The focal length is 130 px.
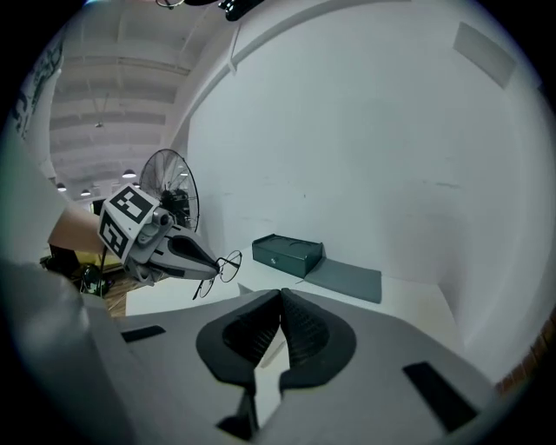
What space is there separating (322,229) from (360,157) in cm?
29.0

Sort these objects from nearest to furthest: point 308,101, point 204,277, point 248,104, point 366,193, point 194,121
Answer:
1. point 204,277
2. point 366,193
3. point 308,101
4. point 248,104
5. point 194,121

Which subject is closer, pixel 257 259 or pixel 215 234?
pixel 257 259

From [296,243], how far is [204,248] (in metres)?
0.374

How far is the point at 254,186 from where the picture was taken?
26.99 inches

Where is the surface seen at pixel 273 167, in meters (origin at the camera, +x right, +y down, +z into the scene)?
(-0.029, -0.257, 0.594)

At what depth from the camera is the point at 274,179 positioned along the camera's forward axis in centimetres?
60.1

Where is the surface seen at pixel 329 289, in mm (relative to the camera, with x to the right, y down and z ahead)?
(149, 202, 349)

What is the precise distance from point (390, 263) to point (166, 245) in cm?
59.0

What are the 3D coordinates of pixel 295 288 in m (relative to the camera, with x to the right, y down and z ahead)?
(0.049, 0.204, 0.368)

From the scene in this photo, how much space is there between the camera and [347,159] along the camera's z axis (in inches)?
15.66

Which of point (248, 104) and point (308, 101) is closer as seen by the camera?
point (308, 101)

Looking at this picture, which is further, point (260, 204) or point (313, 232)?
point (260, 204)

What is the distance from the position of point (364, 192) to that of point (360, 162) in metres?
0.099

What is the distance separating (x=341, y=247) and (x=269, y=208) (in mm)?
374

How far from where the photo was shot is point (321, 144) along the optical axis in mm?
442

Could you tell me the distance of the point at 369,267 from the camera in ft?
1.313

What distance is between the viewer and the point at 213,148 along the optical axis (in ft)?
3.072

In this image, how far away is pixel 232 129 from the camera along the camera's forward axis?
75.2 cm

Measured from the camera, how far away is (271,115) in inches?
21.67

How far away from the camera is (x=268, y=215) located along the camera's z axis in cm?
65.8

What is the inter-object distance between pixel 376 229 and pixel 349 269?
168mm

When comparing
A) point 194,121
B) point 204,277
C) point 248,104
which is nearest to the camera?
point 204,277
